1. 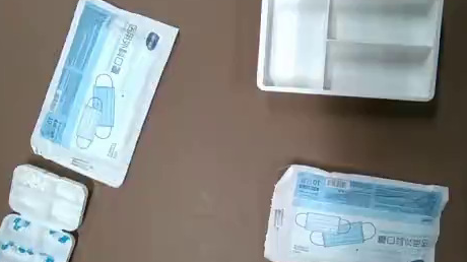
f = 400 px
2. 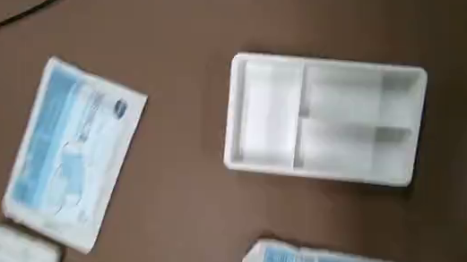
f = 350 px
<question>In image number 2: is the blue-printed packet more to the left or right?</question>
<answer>left</answer>
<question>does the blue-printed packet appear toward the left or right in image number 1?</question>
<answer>left</answer>
